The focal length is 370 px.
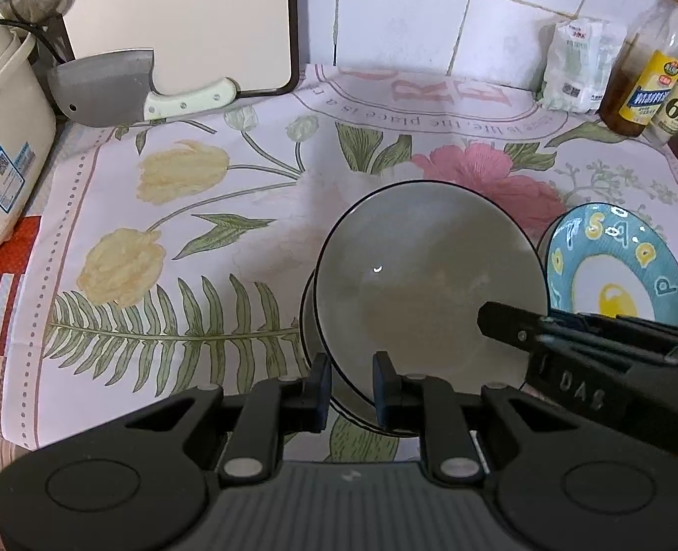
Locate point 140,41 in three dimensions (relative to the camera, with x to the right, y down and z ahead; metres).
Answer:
(-0.220, -0.257, 0.302)

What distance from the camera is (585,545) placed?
0.112ft

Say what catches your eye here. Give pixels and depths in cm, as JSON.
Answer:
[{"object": "white cutting board", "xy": [182, 24], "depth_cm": 29.7}, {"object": "cleaver", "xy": [113, 93], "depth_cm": 33.7}, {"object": "white packet", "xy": [577, 64], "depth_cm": 33.4}]

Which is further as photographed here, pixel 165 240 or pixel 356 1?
pixel 356 1

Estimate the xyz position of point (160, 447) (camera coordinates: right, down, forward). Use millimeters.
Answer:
(-37, 35, 63)

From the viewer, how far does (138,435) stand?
0.065m

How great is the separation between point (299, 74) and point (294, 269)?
256mm

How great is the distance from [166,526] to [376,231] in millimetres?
152

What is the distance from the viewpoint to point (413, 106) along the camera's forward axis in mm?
385

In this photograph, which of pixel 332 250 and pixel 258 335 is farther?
pixel 258 335

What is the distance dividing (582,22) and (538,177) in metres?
0.230

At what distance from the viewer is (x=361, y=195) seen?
327 millimetres

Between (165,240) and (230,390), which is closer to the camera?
(230,390)

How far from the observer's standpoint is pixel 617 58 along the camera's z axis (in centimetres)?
34.9

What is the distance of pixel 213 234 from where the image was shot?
0.305m

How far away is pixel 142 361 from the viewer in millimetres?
257

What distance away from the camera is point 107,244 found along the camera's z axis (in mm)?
298

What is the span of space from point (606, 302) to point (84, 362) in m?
0.452
